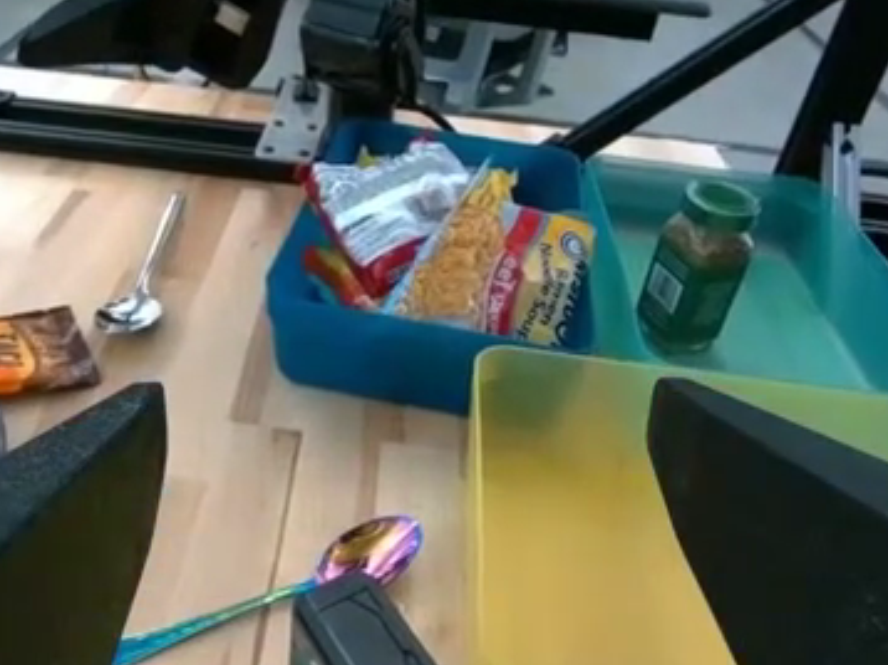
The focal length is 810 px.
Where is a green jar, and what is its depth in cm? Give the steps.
Position in the image: (695, 274)
Opposite edges: (656, 254), (740, 282)
Size in the image = √((740 - 656)² + (282 - 254)²) = 89 px
Real size ≈ 5.4 cm
Depth = focal length · real size / size in the image = 810 · 5.4 / 89 = 49.1 cm
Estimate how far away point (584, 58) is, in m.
2.65
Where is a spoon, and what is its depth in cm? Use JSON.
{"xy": [375, 547], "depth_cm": 36.9}
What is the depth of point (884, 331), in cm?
50.8
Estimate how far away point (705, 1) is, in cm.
105.0
